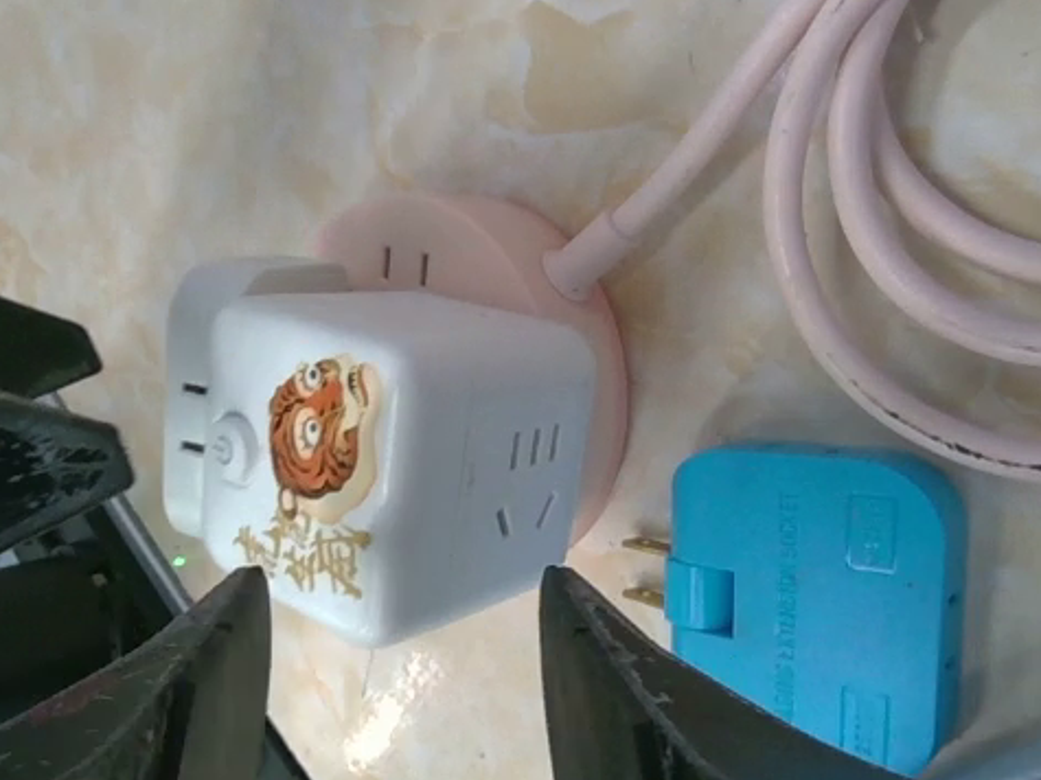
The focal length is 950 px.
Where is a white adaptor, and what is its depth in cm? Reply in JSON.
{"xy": [375, 410], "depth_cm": 15.6}
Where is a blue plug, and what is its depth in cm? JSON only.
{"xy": [816, 575], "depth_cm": 18.2}
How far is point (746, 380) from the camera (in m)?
0.20
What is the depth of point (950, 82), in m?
0.17
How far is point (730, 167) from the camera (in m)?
0.20
